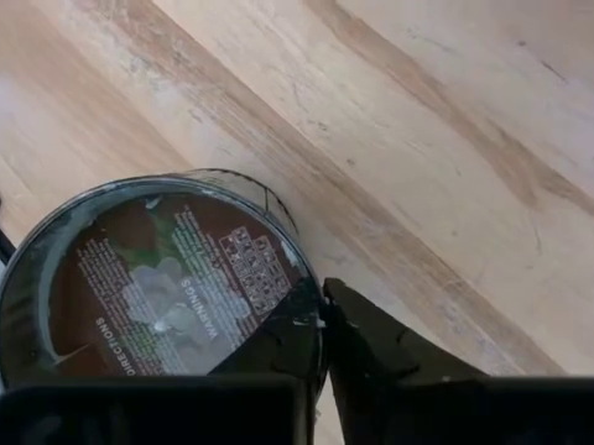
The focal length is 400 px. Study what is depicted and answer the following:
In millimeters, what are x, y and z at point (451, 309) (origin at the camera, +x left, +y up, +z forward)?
(-60, -34, 158)

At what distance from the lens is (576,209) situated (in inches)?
5.42

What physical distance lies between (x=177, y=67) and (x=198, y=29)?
0.02 metres

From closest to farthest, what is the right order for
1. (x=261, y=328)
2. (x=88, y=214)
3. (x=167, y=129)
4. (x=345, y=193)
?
(x=261, y=328)
(x=88, y=214)
(x=345, y=193)
(x=167, y=129)

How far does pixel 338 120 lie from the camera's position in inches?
6.43

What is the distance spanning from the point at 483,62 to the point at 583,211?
0.199ft

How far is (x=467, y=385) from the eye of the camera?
0.04 m

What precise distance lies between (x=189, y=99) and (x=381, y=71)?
90mm

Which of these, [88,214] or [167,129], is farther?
[167,129]

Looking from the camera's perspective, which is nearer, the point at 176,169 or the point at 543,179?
the point at 543,179

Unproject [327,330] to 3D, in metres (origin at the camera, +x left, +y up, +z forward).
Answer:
(-0.007, -0.025, 0.092)

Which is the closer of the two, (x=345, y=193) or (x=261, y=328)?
(x=261, y=328)

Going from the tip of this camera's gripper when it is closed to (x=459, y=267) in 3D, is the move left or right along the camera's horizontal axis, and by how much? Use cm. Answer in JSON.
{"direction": "right", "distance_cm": 5.7}

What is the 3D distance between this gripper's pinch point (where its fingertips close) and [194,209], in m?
0.04

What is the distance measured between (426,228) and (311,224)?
47mm

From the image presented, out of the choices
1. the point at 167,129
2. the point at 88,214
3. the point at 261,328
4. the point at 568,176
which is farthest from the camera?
the point at 167,129

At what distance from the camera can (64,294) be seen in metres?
0.12

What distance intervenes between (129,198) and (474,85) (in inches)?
4.81

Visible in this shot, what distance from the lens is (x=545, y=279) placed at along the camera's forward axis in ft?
0.47

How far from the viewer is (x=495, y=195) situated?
0.15 meters

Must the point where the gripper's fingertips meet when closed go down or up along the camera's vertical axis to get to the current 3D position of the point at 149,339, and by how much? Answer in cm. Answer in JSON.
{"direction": "down", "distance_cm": 1.9}

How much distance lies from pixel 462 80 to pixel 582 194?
0.06 m

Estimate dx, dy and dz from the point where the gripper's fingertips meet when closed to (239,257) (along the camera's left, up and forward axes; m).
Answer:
(0.023, 0.008, 0.013)

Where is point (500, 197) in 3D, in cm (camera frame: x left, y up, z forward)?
(-7.2, 0.9, 14.6)

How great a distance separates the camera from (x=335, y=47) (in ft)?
0.52

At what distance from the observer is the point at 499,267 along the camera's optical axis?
0.15m

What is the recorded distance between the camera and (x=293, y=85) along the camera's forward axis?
6.60 inches
